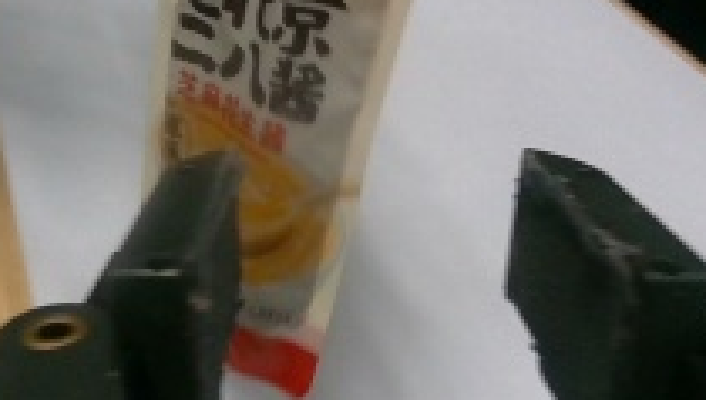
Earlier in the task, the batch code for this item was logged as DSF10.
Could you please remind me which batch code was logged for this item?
The batch code logged for this item was DSF10.
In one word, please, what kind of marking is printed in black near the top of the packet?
Characters
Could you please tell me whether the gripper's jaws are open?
Yes, they are open.
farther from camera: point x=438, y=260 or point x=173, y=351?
point x=438, y=260
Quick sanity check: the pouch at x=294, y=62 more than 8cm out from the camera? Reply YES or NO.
YES
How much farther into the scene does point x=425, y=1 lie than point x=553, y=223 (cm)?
47.2cm
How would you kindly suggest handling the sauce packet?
Grip it gently, without squeezing hard.
